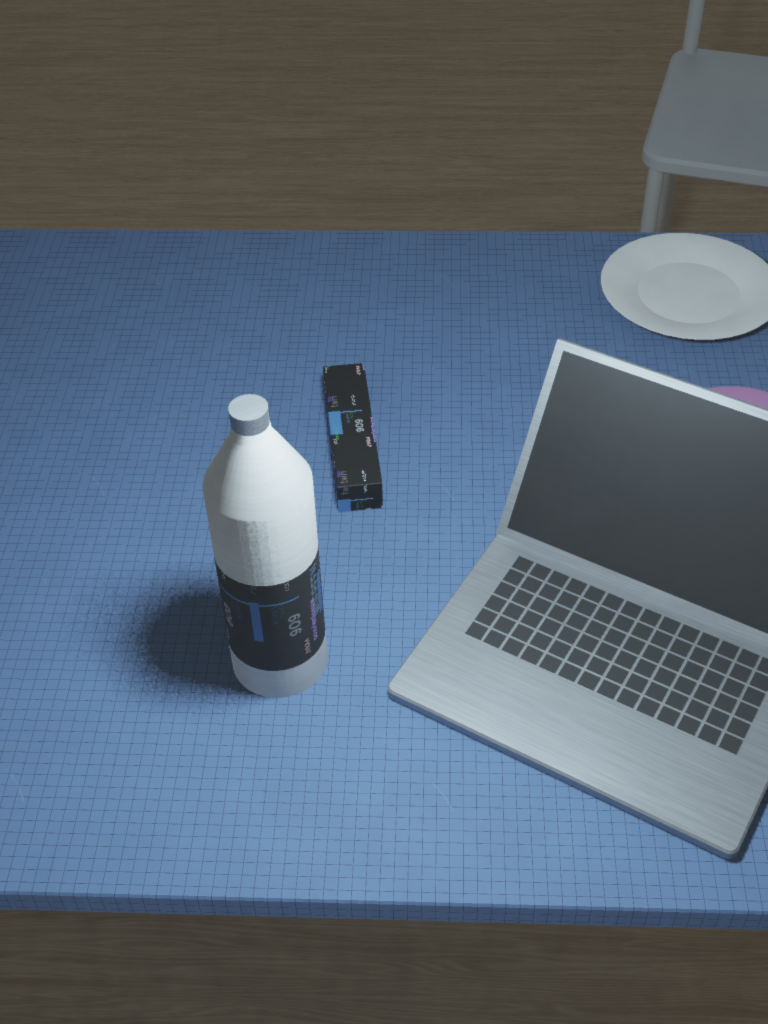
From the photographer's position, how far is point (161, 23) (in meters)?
3.607

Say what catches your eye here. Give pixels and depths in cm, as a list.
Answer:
- laptop [621,603]: 122.3 cm
- bottle [266,554]: 103.3 cm

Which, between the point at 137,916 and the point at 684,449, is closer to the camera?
the point at 684,449

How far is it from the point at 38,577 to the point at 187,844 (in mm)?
345

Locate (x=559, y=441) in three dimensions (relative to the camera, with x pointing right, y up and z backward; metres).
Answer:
(0.169, 0.068, -1.246)

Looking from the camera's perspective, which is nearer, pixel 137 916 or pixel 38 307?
pixel 38 307

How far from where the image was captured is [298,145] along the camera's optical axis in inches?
123.80

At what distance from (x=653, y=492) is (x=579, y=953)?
2.579 feet

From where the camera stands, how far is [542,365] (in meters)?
1.487

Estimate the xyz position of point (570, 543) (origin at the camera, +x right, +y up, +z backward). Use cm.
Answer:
(18.1, -3.1, -125.7)

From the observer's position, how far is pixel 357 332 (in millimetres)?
1535

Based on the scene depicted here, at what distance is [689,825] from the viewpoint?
1.061 meters

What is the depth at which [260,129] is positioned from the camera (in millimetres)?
3200

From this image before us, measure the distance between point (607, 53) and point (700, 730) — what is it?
2.724 meters

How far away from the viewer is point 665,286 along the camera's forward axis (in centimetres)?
157.9

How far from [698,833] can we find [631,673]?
0.542 feet

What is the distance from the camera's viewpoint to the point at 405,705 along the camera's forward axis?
1.161 m

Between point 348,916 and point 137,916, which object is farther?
point 137,916
